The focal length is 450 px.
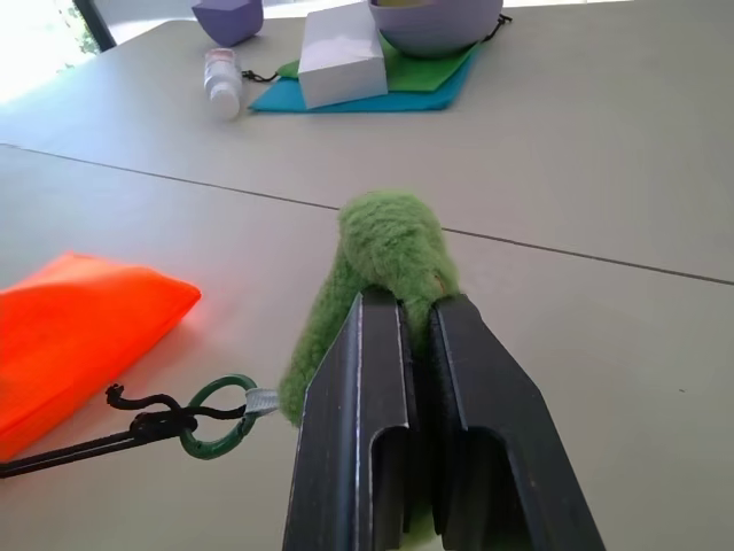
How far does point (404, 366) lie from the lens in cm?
6.4

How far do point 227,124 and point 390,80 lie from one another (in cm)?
16.9

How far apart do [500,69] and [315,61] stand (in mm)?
167

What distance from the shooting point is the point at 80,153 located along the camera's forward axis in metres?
0.496

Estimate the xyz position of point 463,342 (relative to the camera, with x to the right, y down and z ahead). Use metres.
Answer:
(0.015, 0.010, 0.068)

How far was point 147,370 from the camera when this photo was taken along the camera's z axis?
238mm

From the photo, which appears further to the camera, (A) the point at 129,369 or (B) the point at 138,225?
(B) the point at 138,225

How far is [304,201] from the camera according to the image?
320mm

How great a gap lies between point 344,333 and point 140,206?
359mm

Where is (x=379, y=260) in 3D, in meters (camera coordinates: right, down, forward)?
(0.003, -0.003, 0.083)

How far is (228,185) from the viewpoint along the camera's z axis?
1.199ft

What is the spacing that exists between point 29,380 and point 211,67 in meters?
0.390

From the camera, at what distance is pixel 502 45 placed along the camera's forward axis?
1.462 feet

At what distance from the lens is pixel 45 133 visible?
1.840ft

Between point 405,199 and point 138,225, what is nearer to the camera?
point 405,199

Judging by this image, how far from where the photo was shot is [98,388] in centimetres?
22.6

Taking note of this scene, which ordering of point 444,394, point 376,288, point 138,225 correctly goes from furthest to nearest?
point 138,225 → point 376,288 → point 444,394

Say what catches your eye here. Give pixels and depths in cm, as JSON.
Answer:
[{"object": "fuzzy green charm", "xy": [384, 248], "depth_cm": 8.3}]
